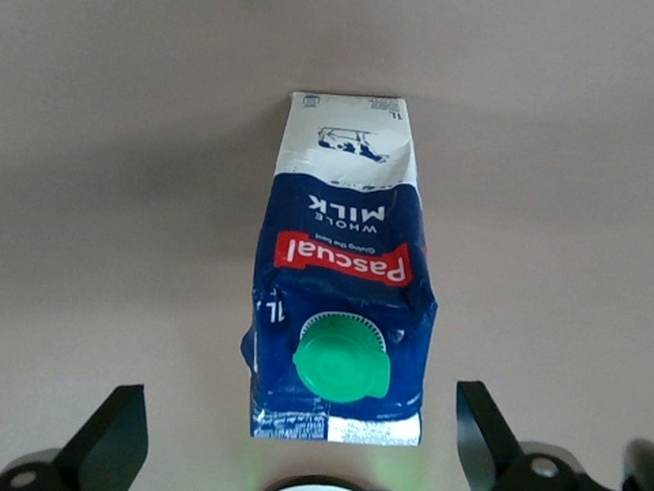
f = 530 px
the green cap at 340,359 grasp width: 3.5 cm.
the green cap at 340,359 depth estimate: 18.6 cm.
